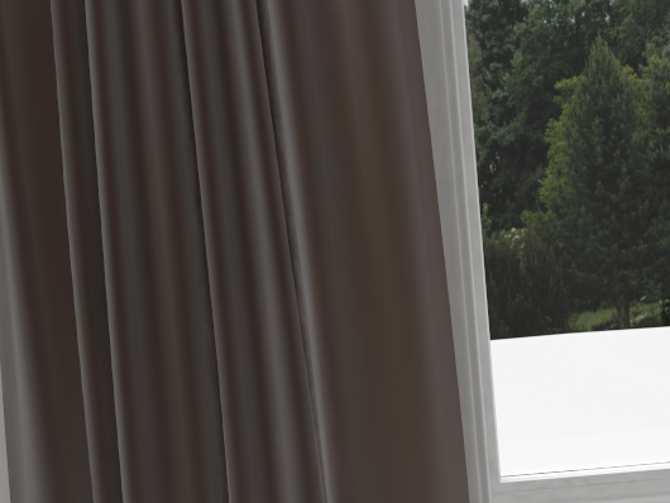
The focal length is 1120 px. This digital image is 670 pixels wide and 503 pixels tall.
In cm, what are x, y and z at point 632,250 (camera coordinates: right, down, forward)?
(43, 0, 168)

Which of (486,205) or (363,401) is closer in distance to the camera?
(363,401)

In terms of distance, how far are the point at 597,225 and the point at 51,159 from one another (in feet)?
2.76

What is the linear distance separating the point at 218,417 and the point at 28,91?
1.33 feet

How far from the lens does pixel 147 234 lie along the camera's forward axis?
1179mm

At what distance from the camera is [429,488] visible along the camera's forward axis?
47.0 inches

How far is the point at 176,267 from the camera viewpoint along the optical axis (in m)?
1.17

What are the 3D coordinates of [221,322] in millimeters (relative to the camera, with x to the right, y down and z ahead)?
(-118, 75, 1164)

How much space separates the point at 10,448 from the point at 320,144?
0.51m

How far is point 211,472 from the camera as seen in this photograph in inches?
47.0

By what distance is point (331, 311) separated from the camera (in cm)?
117

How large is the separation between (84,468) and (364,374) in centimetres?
33

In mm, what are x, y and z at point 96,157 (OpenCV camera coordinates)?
(-246, -97, 1148)

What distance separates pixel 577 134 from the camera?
167 centimetres

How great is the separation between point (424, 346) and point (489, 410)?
1.71 ft

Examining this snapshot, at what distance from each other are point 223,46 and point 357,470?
467 mm

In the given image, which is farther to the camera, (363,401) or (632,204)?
(632,204)

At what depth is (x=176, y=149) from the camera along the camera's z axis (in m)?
1.17

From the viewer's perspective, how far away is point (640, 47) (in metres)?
1.66

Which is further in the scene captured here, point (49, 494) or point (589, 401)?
point (589, 401)

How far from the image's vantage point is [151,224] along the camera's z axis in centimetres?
118
